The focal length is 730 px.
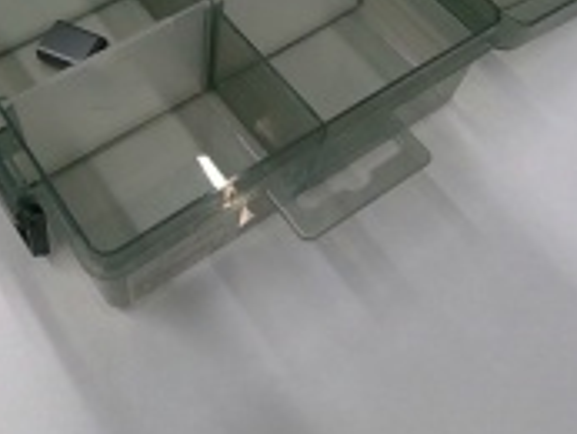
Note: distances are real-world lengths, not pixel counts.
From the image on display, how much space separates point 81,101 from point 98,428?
84 millimetres

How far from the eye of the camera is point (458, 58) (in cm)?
19.8

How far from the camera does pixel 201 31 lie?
198mm

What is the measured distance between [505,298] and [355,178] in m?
0.061

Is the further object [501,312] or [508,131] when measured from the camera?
[508,131]

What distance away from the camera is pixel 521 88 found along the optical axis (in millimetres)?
245

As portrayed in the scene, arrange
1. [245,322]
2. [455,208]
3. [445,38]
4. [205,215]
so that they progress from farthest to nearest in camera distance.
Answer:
[445,38], [455,208], [245,322], [205,215]

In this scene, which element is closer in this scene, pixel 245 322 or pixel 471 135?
pixel 245 322

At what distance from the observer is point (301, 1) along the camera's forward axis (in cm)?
22.1

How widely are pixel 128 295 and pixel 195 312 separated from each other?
20 mm

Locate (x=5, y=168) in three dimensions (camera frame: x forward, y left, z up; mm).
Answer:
(171, 70, 12)

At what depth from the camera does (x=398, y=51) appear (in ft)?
0.797

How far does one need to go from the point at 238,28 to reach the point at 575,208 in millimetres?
115

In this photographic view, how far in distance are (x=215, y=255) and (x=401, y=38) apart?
10.1 cm

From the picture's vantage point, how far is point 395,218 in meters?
0.218

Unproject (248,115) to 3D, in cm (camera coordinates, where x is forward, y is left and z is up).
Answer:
(21.5, 1.2, 3.0)

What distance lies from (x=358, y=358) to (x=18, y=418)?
8.8cm

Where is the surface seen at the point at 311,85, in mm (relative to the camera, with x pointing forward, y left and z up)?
(233, -7, 43)

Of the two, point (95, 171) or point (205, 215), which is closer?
point (205, 215)

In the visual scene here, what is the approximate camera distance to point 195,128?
220mm

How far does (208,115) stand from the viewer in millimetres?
223

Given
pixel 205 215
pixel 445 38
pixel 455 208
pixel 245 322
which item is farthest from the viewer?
pixel 445 38

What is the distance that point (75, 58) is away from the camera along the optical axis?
0.218m
